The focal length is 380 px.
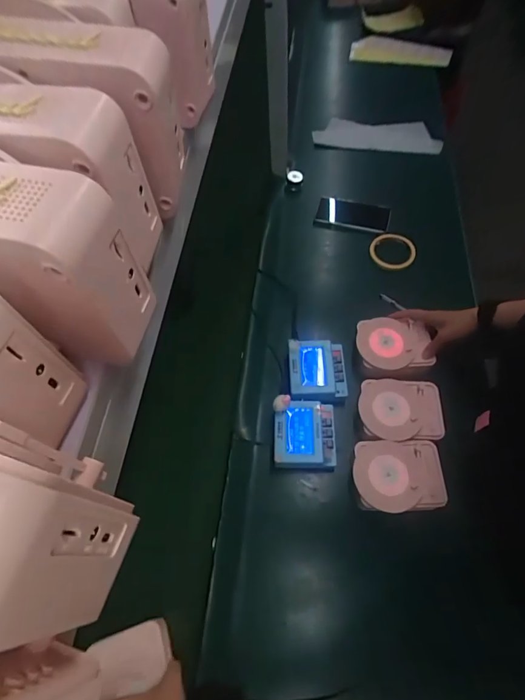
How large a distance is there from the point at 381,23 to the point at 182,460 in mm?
1518

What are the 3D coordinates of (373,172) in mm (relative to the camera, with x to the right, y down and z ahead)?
(281, -447, 969)

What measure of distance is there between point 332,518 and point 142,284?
0.561m

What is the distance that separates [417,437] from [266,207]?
61.7 centimetres

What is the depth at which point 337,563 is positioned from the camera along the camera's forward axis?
0.605 metres

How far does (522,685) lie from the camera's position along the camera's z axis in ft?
1.623

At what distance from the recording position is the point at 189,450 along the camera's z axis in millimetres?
850

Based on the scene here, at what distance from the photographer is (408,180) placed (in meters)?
0.938

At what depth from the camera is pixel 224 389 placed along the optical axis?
859 millimetres

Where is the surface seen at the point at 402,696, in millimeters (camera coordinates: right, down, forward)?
(183, 454, 503)

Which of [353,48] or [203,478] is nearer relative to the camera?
[203,478]

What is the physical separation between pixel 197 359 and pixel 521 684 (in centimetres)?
70.6

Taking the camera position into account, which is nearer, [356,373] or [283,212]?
[356,373]

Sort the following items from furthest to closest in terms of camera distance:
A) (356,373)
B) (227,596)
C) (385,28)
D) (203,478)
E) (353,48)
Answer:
(385,28), (353,48), (203,478), (356,373), (227,596)

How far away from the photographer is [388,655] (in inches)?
21.05

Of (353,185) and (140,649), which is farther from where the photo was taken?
(353,185)

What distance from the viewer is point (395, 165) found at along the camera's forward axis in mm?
975

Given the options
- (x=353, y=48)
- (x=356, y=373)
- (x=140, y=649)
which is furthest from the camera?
(x=353, y=48)

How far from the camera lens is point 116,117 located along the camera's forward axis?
0.625ft

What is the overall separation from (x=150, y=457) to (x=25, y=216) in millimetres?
746

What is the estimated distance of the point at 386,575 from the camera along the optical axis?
594 mm

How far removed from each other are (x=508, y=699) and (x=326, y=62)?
174.3 centimetres

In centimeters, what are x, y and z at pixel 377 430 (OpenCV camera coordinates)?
(18.2, 12.7, 60.7)
